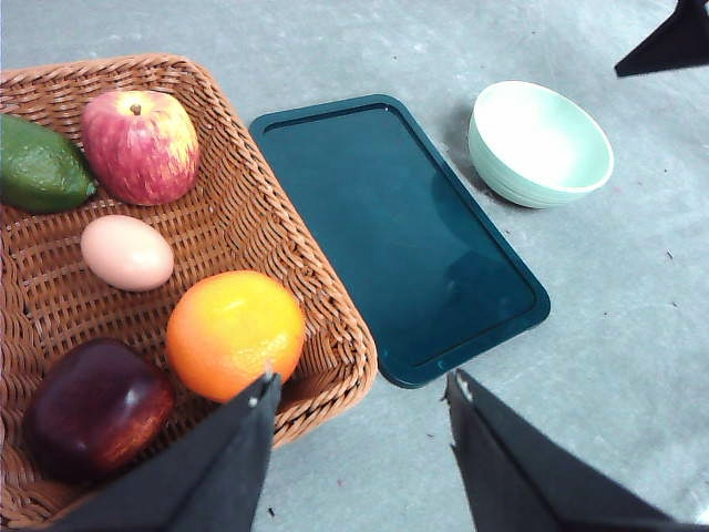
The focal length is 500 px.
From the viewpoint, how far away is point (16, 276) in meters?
0.313

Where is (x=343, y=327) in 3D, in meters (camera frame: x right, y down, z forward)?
(-0.015, 0.037, 0.301)

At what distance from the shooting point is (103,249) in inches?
11.81

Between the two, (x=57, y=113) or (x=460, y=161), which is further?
(x=460, y=161)

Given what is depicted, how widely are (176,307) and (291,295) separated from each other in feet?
0.212

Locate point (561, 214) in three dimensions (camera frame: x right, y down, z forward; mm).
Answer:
(188, -50, 495)

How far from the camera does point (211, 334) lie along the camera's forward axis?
26.6cm

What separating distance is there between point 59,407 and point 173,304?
0.359 feet

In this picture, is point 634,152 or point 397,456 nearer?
point 397,456

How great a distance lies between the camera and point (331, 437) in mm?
323

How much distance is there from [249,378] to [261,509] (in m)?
0.084

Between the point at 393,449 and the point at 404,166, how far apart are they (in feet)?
0.831

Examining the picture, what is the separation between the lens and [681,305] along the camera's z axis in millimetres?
468

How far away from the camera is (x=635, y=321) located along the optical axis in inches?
17.38

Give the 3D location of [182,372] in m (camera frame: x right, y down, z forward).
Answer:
(-0.100, 0.058, 0.270)

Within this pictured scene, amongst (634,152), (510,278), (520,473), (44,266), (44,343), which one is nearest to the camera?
(520,473)

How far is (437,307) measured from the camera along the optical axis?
0.393m

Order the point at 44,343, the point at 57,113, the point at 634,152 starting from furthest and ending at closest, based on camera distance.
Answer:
the point at 634,152, the point at 57,113, the point at 44,343

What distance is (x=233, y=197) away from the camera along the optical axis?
360 mm

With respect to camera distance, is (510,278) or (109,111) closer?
(109,111)

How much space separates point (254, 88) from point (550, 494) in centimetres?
46.6

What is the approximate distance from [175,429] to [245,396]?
212 mm

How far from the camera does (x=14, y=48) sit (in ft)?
1.393
